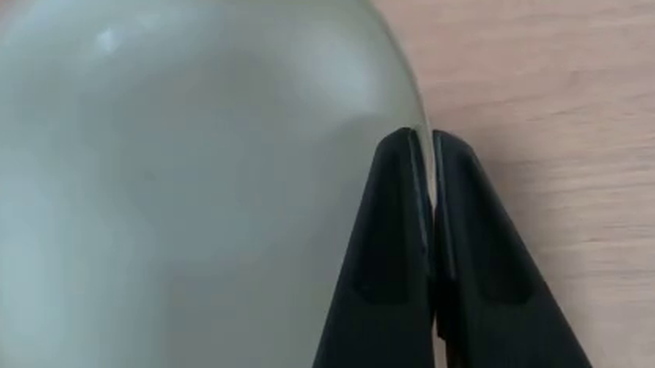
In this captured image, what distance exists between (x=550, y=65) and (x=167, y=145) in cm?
11.8

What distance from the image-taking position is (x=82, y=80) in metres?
0.167

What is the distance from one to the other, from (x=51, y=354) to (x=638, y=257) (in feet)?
0.534

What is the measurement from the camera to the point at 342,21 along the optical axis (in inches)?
5.69

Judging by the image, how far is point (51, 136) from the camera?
0.168 metres

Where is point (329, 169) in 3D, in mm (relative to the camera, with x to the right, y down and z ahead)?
(1, -4, 147)

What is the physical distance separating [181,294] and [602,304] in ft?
0.378

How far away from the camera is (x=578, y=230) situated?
13.5 cm

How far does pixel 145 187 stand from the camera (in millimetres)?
164

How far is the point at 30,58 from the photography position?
16.6cm

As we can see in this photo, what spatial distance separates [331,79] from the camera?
0.148 m

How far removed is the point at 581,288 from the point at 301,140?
3.39 inches

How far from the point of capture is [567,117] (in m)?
0.143

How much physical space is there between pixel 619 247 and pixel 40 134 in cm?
17.1

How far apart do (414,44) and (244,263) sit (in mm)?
83

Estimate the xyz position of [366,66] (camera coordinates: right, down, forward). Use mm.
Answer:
(11, -33, 144)

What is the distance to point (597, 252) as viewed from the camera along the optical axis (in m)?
0.132

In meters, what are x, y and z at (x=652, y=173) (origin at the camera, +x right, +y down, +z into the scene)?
(0.090, -0.003, 0.135)
